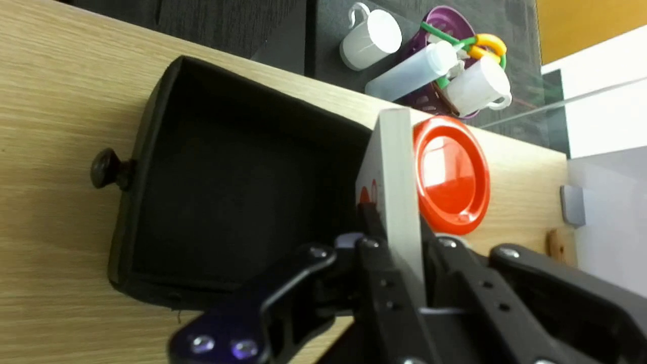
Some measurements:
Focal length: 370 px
Could you tell me how far apart point x=280, y=132 and point x=364, y=263 really are? In cm, please.
Answer:
20.1 centimeters
Could you tell me how far apart point x=493, y=220 and point x=49, y=274 really are? In cm, please.
Answer:
44.3 centimeters
Could you tell me how far apart point x=232, y=86 and point x=225, y=324 really are? In cm, please.
Answer:
17.8 centimeters
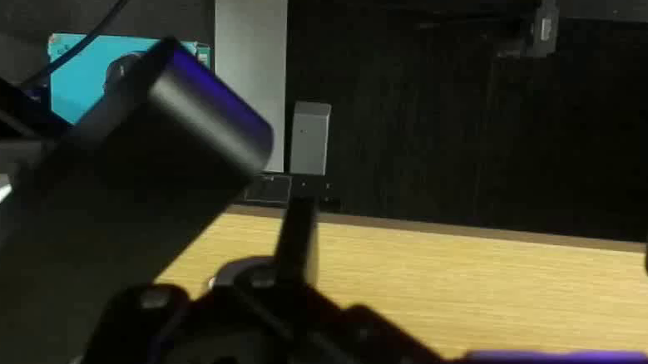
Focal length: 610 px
Could you tell me how far apart point x=598, y=125 and point x=614, y=13 really are? In cm, please.
Answer:
82.5 centimeters
Could you tell me how far apart point x=457, y=173 and point x=561, y=112 really are? In cm, please.
Answer:
25.2 centimeters
Could you tell me how far apart point x=409, y=308 and point x=398, y=150 really are? In cm, please.
Answer:
83.3 centimeters
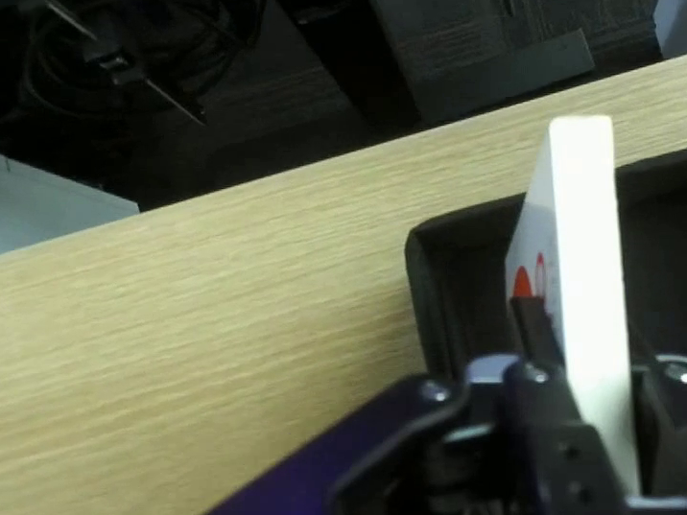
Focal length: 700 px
Could you tell me how far apart point x=294, y=316 and point x=560, y=10 really are? In cm, please.
Answer:
96.1 centimeters
Could you tell me how far apart point x=359, y=401 and point x=669, y=51 really are? In cm, please.
Answer:
87.0 centimeters
Could you tell me how far apart point x=258, y=353 and point x=1, y=4 really are? In cm, please.
Answer:
28.0 centimeters
